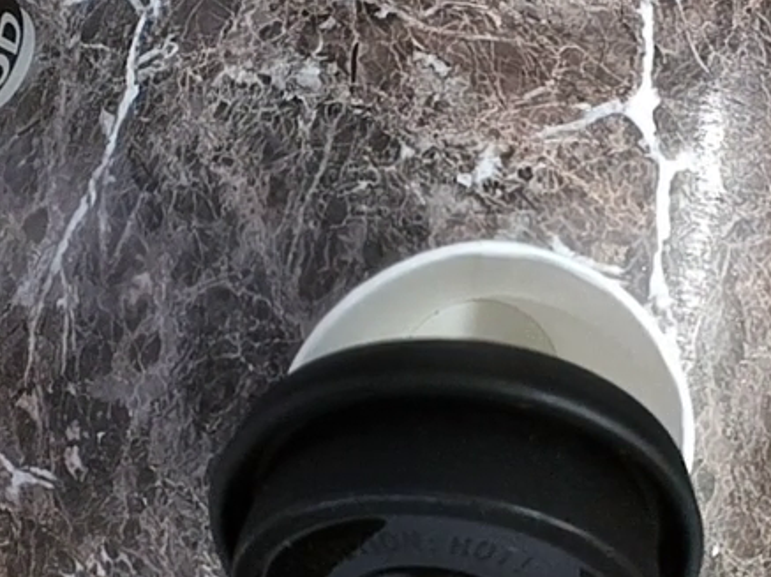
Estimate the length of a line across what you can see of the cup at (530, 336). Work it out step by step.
Real size ≈ 13.1 cm
Opposite edges: (352, 293), (681, 373)
Size in the image = √((681 − 352)² + (373 − 293)²) = 339 px
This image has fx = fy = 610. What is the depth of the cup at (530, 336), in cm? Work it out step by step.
Distance = focal length × real size / size in the image = 610 × 13.1 / 339 = 23.6 cm
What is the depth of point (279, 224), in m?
0.231
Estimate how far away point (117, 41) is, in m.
0.234
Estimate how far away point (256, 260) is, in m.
0.232
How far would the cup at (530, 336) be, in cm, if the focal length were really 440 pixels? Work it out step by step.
Distance = focal length × real size / size in the image = 440 × 13.1 / 339 = 17.0 cm
